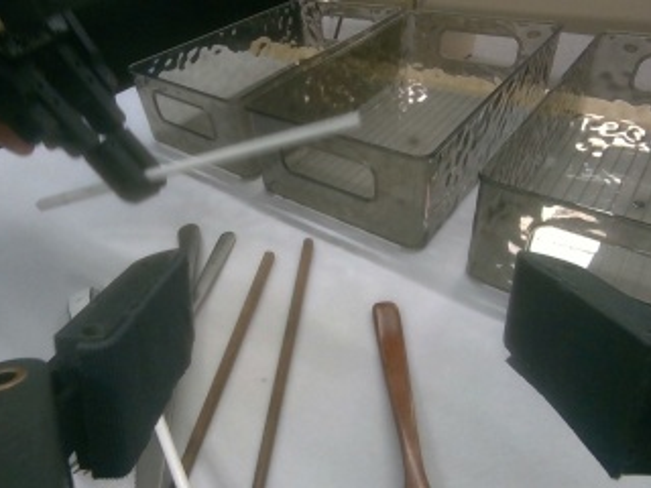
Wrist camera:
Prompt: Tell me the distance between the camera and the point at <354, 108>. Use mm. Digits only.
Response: 456

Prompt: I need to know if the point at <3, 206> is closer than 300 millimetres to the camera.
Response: no

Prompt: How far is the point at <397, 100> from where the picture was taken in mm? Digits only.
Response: 478

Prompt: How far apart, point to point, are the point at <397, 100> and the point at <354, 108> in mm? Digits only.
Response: 54

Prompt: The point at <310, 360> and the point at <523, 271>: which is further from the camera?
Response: point at <310, 360>

